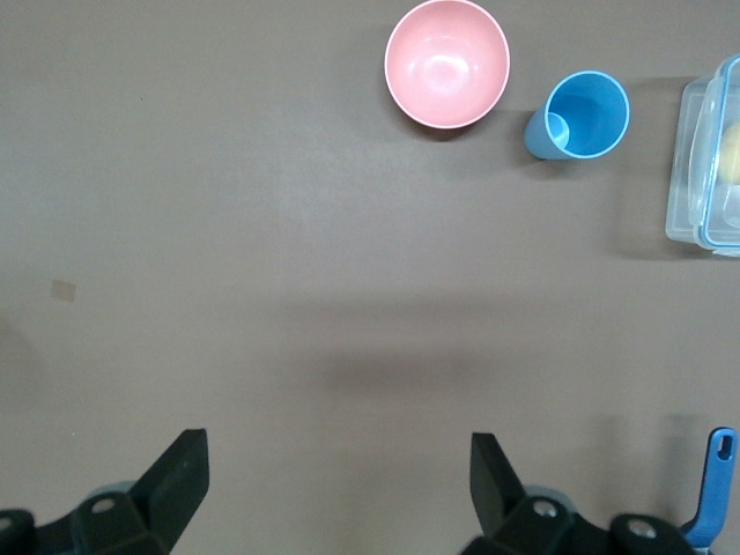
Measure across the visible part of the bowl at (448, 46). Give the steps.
Actual size ~ 13.2 cm
Opposite edges: (385, 64), (509, 64)
Size in pixels = 509 - 385 = 124 px
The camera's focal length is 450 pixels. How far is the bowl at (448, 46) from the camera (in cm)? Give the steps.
Depth = focal length * actual size / size in pixels = 450 * 13.2 / 124 = 47.9 cm
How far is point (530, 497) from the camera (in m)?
0.112
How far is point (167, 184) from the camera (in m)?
0.545
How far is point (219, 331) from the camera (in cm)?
56.7
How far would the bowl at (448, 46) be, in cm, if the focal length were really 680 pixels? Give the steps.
Depth = focal length * actual size / size in pixels = 680 * 13.2 / 124 = 72.4 cm
